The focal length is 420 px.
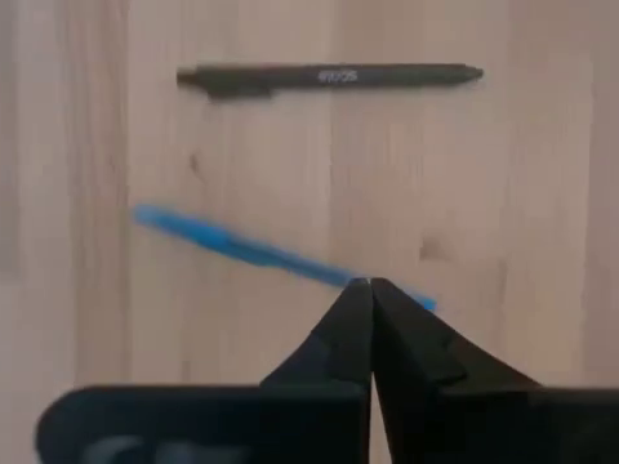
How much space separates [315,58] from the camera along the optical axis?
0.651ft

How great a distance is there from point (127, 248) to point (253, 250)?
0.057 metres

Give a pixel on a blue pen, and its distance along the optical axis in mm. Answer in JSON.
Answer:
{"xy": [257, 251], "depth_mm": 197}

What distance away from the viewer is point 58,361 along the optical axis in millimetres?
188

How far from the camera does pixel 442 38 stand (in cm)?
20.6

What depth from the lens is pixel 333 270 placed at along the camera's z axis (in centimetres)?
20.2

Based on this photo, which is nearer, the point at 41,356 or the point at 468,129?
the point at 41,356

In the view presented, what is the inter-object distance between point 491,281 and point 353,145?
0.329ft

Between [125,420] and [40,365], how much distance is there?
0.191 metres

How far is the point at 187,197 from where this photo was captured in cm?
19.3

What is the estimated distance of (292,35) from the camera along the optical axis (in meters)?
0.197

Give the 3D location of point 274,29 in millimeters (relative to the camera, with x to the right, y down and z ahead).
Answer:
(-16, -95, 195)

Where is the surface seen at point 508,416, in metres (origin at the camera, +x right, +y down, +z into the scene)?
(0.018, 0.016, 0.036)

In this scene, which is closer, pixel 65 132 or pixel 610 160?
pixel 65 132

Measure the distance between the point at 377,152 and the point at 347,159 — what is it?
1.5 centimetres

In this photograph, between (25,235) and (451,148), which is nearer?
(25,235)

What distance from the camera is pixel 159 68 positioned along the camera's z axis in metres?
0.190

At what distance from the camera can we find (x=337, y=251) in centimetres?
20.2
